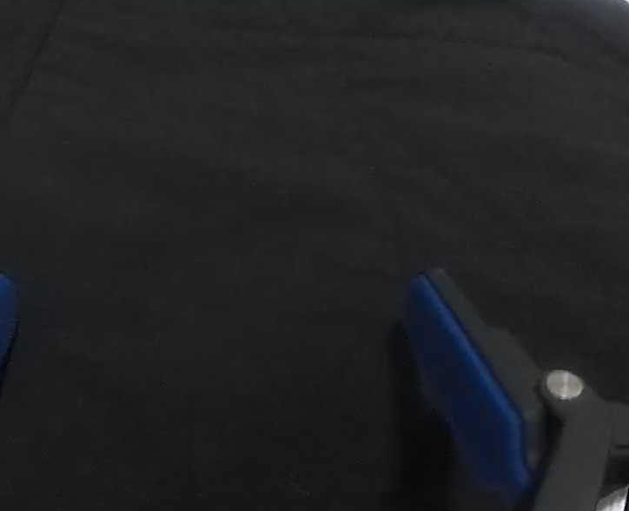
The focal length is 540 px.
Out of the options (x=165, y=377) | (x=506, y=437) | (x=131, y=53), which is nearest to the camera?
(x=506, y=437)

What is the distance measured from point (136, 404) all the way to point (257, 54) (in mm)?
141

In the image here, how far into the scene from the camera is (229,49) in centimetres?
19.3

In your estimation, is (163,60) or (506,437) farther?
(163,60)

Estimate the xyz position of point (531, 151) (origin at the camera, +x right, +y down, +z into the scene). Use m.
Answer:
(0.090, -0.038, 0.203)

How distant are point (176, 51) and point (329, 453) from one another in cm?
15.0

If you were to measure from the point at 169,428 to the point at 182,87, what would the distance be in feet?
0.384

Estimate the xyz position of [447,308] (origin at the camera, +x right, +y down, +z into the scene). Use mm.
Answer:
(29, 12, 114)

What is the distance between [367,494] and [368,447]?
0.012 metres

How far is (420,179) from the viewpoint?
7.15 inches

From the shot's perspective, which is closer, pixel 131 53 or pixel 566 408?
pixel 566 408

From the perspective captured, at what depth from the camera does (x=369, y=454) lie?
0.125 metres

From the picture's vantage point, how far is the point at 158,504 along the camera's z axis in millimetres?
104

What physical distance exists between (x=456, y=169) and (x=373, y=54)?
65mm

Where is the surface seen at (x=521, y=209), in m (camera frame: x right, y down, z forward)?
(0.077, -0.013, 0.186)

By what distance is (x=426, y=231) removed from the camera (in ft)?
0.556

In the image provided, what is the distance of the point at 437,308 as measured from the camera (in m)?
0.116

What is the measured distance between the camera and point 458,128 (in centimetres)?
20.0

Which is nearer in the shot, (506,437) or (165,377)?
(506,437)

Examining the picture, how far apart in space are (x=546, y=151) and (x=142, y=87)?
0.534 ft

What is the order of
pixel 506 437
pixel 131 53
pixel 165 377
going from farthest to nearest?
pixel 131 53 → pixel 165 377 → pixel 506 437

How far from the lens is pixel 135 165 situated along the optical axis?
5.94 inches

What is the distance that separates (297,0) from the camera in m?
0.218
